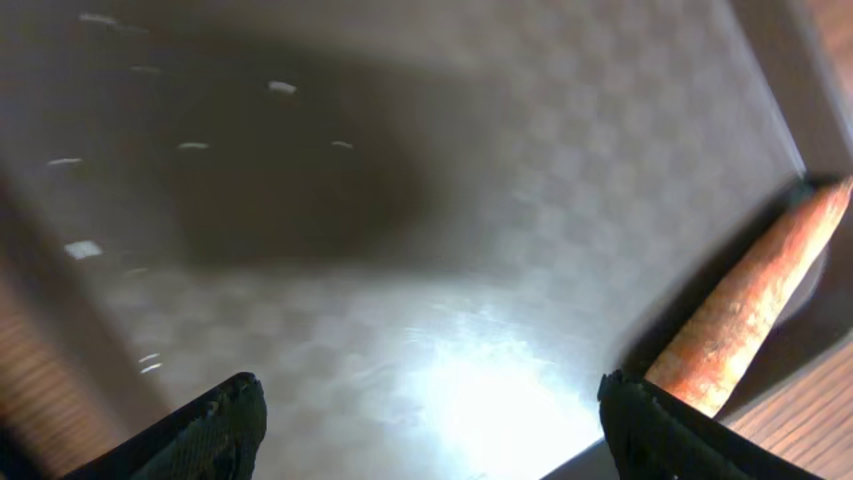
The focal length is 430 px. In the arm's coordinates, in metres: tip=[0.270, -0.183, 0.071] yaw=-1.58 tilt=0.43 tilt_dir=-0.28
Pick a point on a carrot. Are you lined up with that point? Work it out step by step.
Carrot: at (697, 371)
Spot straight below the gripper: (403, 317)
Offset right in the picture ~ 0.107 m
Offset up in the picture ~ -0.017 m
Picture right, in the arm's axes = (cos(yaw), sin(yaw)) = (cos(-1.58), sin(-1.58)) = (-0.009, -1.000)
Picture up, in the arm's axes = (-sin(yaw), cos(yaw)) = (1.000, -0.009)
Move = offset right * picture right + offset up * picture up = 0.107 * (-0.009, -1.000) + (-0.017) * (1.000, -0.009) = (-0.018, -0.107) m
Goal = tip + move = (0.270, -0.183) + (-0.018, -0.107) = (0.252, -0.290) m
Distance to move = sqrt((-0.018)**2 + (-0.107)**2) = 0.109 m
Lined up (within 0.02 m)? 0.109 >= 0.02, so no
